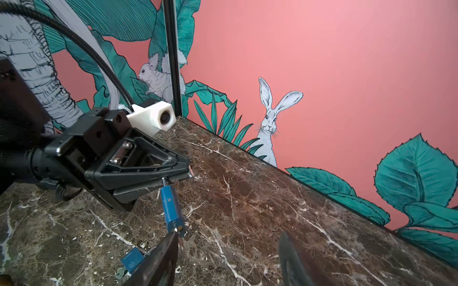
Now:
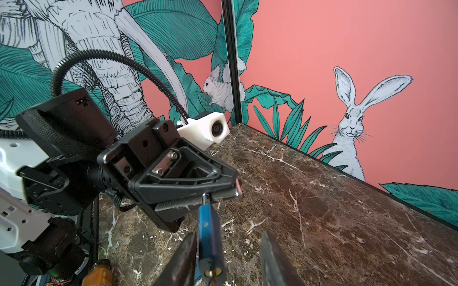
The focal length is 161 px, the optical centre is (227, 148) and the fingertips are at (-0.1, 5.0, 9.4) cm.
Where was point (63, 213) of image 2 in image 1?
out of view
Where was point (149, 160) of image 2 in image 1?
[103, 150]
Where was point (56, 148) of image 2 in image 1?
out of view
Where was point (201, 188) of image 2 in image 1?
[161, 174]
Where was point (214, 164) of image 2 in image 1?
[169, 153]
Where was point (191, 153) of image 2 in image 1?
[147, 143]
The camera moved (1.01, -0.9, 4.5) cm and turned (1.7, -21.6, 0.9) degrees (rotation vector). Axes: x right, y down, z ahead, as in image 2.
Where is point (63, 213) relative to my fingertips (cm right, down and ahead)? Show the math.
In image 1: out of view, so can't triangulate
Depth ≈ 20.2 cm
Right of the camera ≈ -20.7 cm
Down from the camera ≈ 7.7 cm
From the fingertips = (right, down, depth) - fingertips = (-20.7, 7.7, 20.2) - (-0.1, 5.0, 9.4) = (-20.6, 2.7, 10.8) cm
Between the fingers? no
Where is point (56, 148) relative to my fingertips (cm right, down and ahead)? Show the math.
In image 1: out of view, so can't triangulate
Depth ≈ 16.0 cm
Right of the camera = (x - centre x) * depth / focal length = (56 - 227) * 16.0 / 161 = -17.0 cm
Down from the camera = (y - centre y) * depth / focal length = (148 - 148) * 16.0 / 161 = 0.0 cm
From the fingertips = (right, down, depth) - fingertips = (-17.0, 0.0, 16.0) - (-0.1, 5.0, 9.4) = (-16.9, -5.0, 6.6) cm
Between the fingers? no
